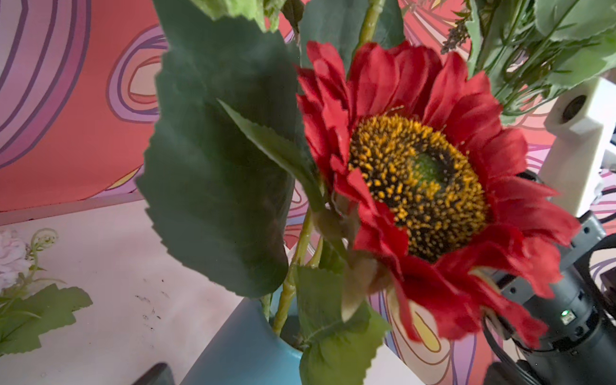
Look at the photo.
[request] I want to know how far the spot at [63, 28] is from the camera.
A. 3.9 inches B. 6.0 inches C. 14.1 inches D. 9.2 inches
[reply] C
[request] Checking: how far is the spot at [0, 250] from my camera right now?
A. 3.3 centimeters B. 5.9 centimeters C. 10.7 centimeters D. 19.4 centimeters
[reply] D
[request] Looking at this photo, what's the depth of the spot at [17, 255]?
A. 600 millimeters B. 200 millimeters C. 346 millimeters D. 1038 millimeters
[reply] B
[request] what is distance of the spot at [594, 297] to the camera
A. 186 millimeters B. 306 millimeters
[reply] A
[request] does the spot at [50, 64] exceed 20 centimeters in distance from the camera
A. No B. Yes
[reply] B
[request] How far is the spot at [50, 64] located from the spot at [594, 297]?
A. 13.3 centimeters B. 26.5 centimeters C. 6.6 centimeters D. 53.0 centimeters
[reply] D
